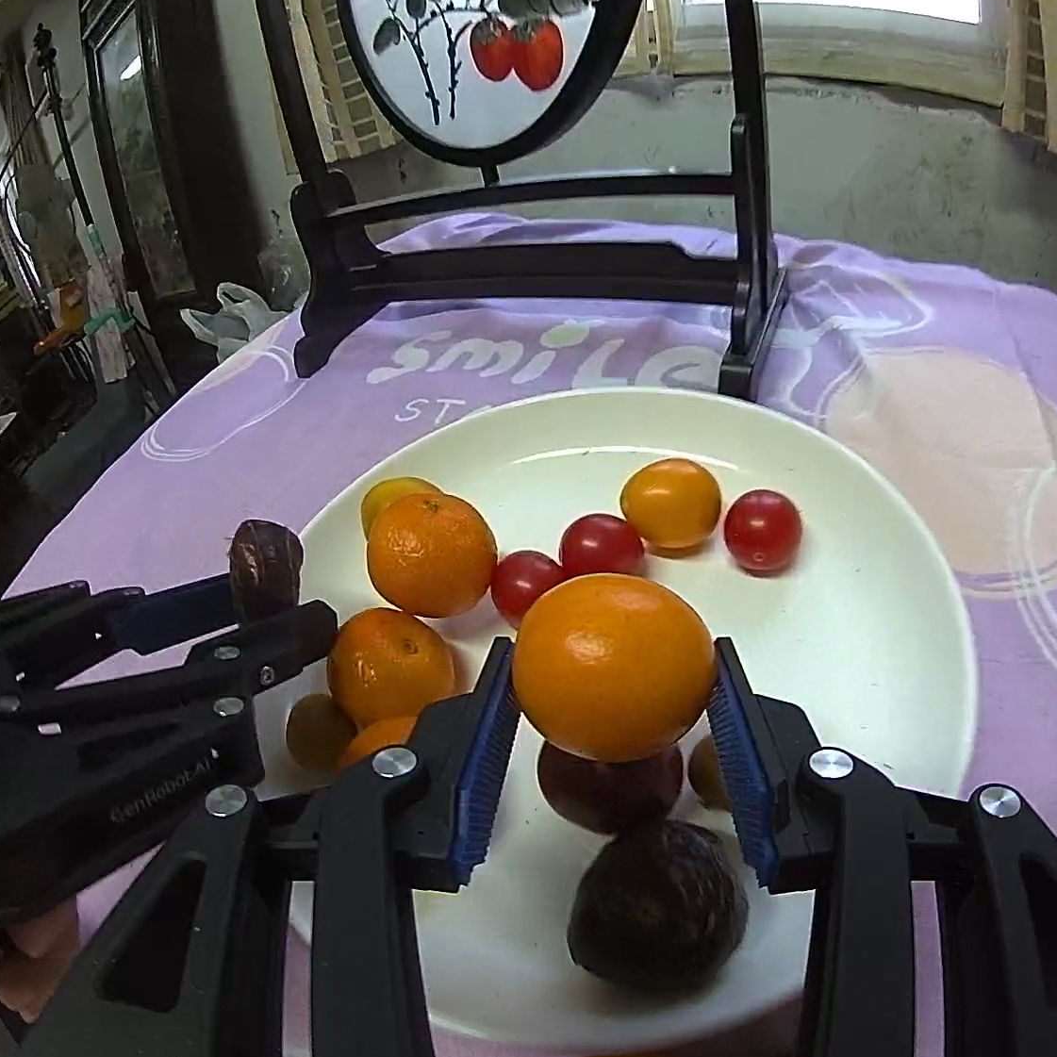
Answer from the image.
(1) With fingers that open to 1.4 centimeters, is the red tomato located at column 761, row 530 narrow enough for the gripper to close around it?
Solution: no
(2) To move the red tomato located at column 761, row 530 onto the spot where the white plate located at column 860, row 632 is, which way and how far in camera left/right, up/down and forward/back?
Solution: 3.4 centimeters to the right, 3.5 centimeters down, 1.6 centimeters back
